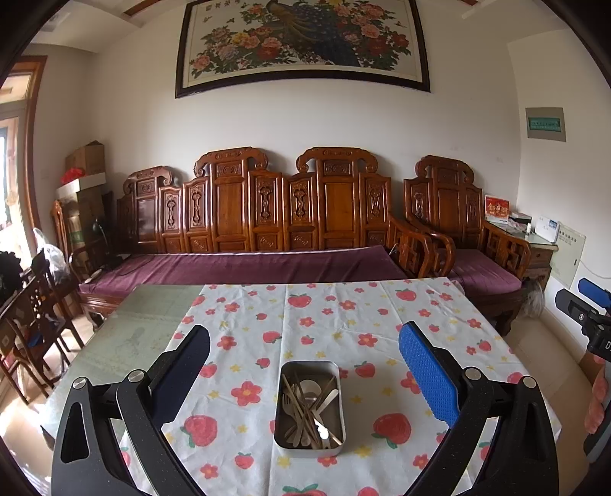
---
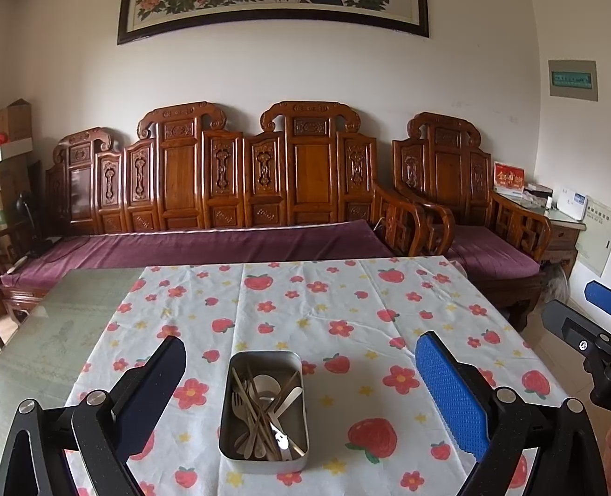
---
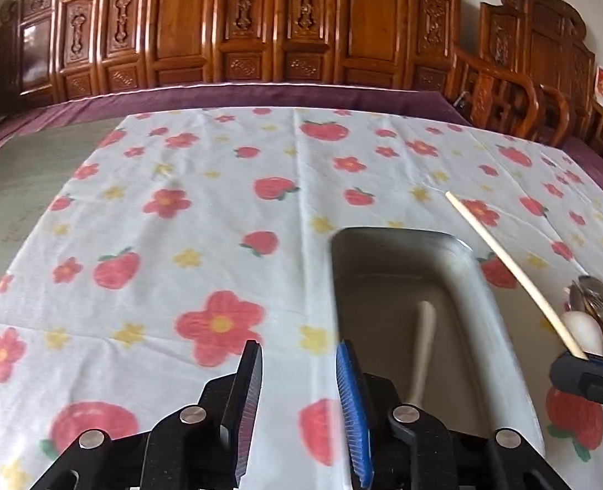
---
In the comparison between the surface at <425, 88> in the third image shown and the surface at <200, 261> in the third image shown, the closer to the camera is the surface at <200, 261> in the third image shown.
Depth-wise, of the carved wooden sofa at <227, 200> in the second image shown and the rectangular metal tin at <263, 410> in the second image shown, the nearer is the rectangular metal tin.
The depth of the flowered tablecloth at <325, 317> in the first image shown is 0.702 meters.
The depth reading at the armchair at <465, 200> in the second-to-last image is 1.528 meters.
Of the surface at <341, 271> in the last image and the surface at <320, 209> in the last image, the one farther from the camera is the surface at <320, 209> in the last image.
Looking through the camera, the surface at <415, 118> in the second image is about 1.417 meters away.
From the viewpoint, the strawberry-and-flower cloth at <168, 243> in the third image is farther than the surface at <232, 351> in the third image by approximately 0.081 meters.
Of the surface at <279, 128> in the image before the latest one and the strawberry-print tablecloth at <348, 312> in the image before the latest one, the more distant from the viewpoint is the surface at <279, 128> in the image before the latest one.
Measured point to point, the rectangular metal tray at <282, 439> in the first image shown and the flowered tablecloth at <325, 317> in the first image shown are 0.412 meters apart.
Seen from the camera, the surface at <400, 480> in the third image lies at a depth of 0.063 meters.
